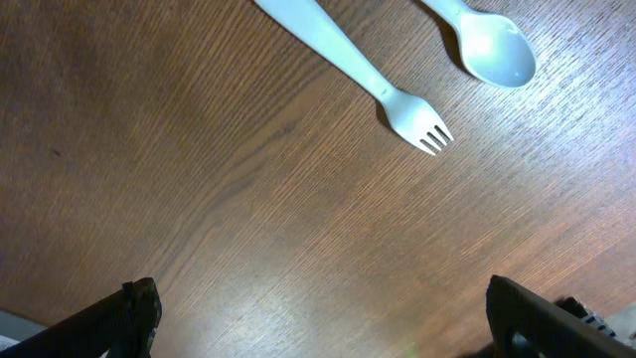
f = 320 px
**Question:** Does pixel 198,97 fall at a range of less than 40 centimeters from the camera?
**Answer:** Yes

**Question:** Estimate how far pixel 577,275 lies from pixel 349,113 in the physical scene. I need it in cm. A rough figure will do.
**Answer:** It comes to 27 centimeters.

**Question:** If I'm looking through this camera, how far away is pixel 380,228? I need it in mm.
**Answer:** 257 millimeters or so.

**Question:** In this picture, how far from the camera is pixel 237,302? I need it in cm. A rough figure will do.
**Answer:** Its depth is about 29 centimeters.

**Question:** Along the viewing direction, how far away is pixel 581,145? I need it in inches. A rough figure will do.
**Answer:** Pixel 581,145 sits about 9 inches away.

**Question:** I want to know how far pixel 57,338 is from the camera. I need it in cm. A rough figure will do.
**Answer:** Estimated at 6 centimeters.

